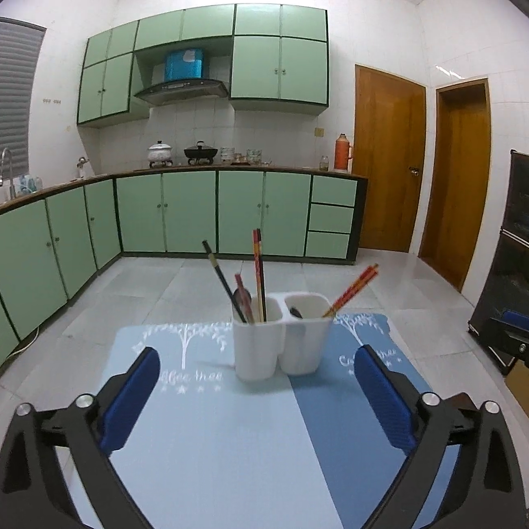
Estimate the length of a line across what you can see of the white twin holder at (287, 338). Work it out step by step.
Actual span ≈ 13.8 cm
Edges: (233, 339), (328, 332)
Span in the image = √((328 − 233)² + (339 − 332)²) = 95 px
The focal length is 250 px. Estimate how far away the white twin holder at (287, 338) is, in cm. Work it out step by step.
Distance = focal length × actual span ÷ span in the image = 250 × 13.8 ÷ 95 = 36.3 cm
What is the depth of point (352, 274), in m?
1.953
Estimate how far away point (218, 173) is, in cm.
179.1
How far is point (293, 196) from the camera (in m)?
1.851
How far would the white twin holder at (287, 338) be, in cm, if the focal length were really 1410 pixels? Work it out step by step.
Distance = focal length × actual span ÷ span in the image = 1410 × 13.8 ÷ 95 = 204.8 cm
